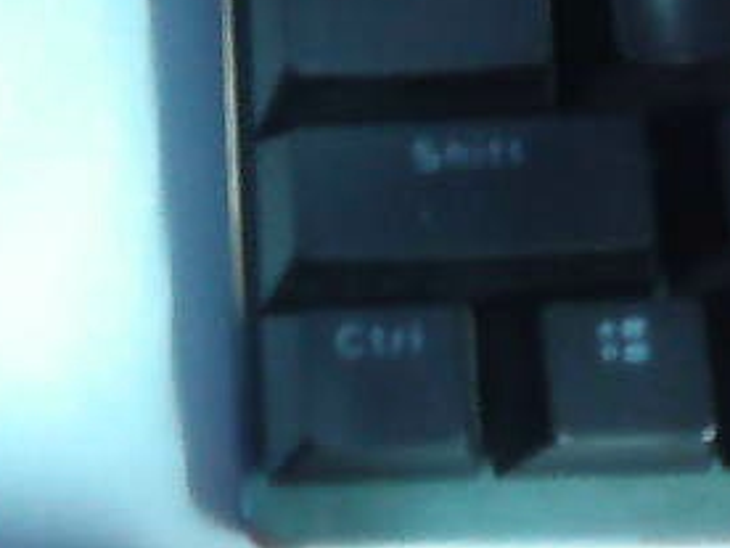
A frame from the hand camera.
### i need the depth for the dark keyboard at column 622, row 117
5.0 inches.

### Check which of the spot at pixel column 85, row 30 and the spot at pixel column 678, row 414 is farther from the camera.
The spot at pixel column 85, row 30.

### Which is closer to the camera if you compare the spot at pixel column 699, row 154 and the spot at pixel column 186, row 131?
The spot at pixel column 699, row 154.

